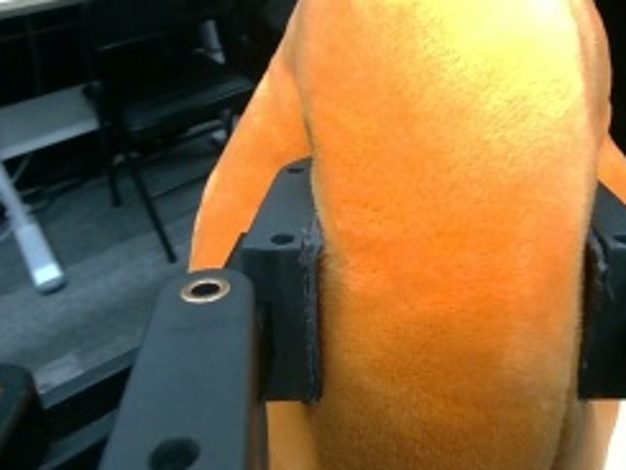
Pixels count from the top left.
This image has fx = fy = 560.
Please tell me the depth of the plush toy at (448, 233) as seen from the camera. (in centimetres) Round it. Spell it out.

eight centimetres

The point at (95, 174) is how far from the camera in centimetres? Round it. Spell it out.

two hundred nineteen centimetres

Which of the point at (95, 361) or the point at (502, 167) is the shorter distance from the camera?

the point at (502, 167)

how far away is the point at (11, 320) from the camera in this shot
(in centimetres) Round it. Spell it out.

one hundred sixty-two centimetres

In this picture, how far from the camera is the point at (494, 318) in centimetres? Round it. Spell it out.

eight centimetres

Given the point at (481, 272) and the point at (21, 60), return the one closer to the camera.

the point at (481, 272)

